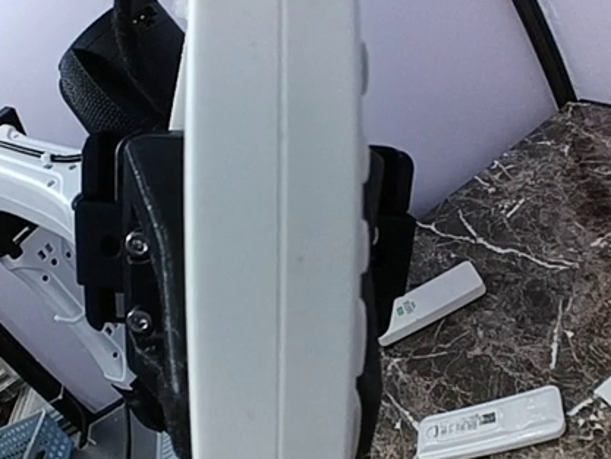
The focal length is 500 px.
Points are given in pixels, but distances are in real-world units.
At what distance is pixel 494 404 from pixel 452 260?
0.25m

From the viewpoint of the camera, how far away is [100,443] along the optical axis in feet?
2.31

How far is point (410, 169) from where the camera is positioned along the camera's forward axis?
0.523 feet

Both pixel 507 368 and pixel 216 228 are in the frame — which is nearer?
pixel 216 228

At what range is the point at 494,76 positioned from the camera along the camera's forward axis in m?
0.76

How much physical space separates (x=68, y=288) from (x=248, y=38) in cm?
46.6

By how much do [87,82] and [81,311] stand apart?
327mm

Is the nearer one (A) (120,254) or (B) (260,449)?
(B) (260,449)

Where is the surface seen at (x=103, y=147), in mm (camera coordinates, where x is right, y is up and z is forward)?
(-60, 24, 139)

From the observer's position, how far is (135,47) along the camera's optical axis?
18.4cm

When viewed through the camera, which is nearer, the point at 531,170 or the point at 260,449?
the point at 260,449

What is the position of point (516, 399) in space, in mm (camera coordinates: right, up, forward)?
(181, -144, 388)

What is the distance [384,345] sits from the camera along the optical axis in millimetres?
563

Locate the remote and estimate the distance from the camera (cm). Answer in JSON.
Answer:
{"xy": [274, 232], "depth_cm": 5.3}

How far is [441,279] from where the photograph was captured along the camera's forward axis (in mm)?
581

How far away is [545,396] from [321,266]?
40.3cm

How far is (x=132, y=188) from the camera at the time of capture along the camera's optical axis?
10.9 cm

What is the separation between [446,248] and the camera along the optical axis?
0.65 meters
